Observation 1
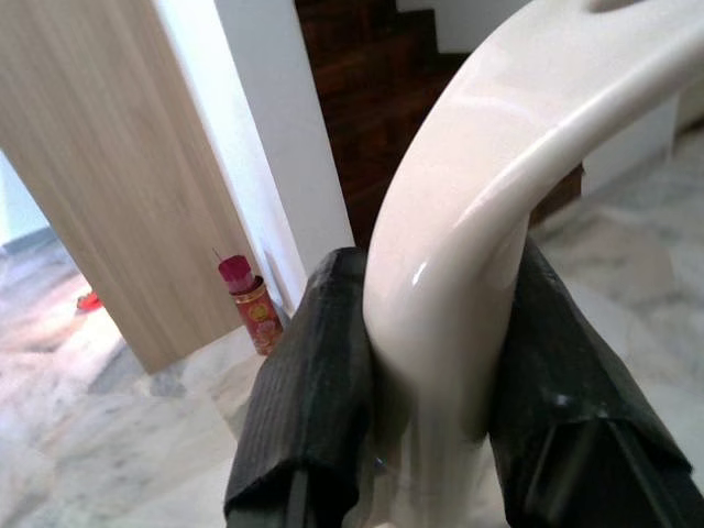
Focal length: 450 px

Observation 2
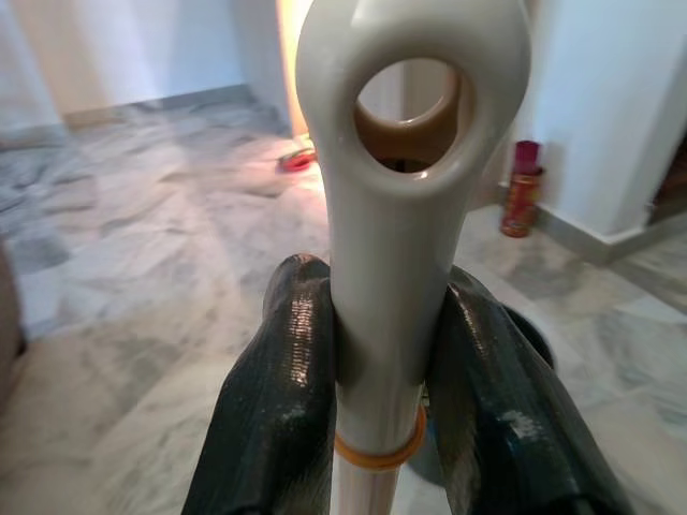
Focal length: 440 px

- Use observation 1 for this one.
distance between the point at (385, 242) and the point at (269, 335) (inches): 47.2
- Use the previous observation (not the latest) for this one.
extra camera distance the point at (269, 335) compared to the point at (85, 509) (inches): 10.7
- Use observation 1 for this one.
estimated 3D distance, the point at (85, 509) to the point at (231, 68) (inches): 37.7
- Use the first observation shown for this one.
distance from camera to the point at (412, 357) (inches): 2.4
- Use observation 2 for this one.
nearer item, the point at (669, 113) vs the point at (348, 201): point at (348, 201)
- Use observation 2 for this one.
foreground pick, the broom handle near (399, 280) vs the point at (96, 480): broom handle near (399, 280)
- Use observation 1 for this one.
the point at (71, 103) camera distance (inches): 38.6
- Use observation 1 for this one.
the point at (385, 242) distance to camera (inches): 2.4
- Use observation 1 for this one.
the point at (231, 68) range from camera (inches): 31.7
